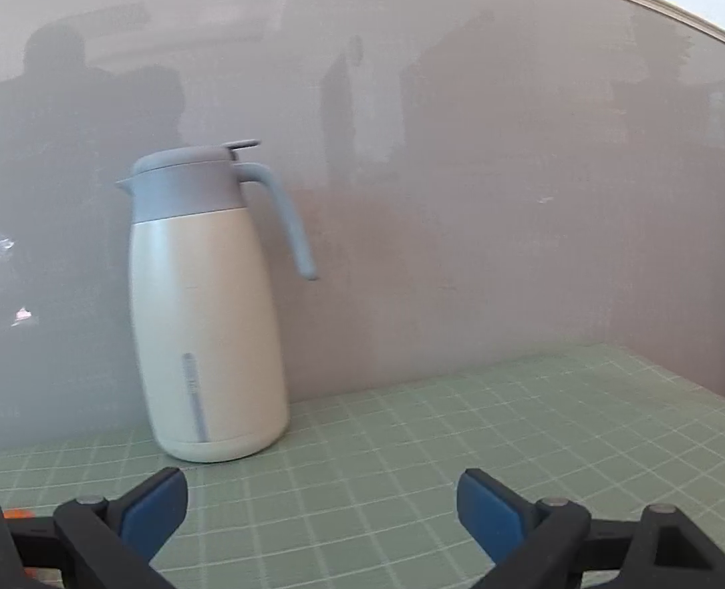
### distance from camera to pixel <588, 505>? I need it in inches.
roughly 11.5 in

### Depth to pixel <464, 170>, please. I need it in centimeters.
roughly 55.9 cm

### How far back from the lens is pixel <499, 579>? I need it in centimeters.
roughly 6.2 cm

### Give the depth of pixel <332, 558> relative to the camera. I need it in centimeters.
roughly 27.0 cm

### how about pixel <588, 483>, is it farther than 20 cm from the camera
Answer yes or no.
yes

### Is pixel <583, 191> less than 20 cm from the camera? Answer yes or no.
no

